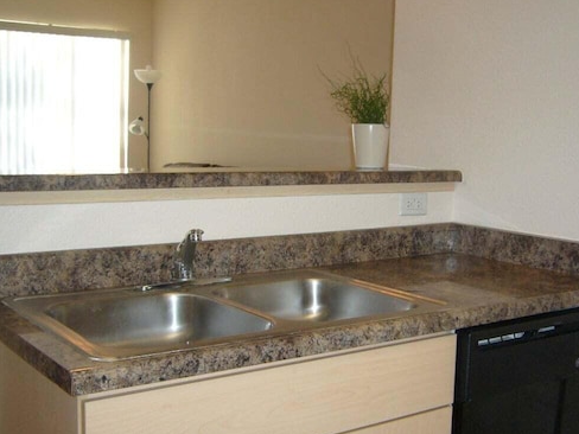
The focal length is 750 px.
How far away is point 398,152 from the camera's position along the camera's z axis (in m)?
2.51

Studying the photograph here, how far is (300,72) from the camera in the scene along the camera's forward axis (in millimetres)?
5689

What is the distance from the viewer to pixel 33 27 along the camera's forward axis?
741cm

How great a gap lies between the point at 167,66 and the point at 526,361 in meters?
6.60

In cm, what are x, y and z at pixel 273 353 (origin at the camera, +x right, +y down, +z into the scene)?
(-3, 24, 131)

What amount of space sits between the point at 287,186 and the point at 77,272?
610 millimetres

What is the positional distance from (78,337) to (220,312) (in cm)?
42

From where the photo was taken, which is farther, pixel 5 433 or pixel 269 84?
pixel 269 84

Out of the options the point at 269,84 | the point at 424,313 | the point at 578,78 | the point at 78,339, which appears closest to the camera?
the point at 78,339

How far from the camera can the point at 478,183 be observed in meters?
2.27

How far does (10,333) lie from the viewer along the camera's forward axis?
1.34m

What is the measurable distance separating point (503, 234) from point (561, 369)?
539 mm

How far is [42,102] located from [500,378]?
22.4ft

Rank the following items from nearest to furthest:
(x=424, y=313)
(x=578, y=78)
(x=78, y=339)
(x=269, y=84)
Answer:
(x=78, y=339) → (x=424, y=313) → (x=578, y=78) → (x=269, y=84)

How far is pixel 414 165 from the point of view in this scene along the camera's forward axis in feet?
8.07

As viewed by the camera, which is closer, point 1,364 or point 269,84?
point 1,364

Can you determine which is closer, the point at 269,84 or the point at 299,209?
the point at 299,209

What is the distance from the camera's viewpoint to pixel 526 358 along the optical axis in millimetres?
1678

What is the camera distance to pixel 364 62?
503cm

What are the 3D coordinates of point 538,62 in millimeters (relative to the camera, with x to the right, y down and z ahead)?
(680, -424, 2050)

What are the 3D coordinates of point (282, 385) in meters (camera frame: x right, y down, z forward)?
(-0.01, 0.30, 1.34)

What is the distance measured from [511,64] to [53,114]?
6352mm

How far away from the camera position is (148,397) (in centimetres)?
119
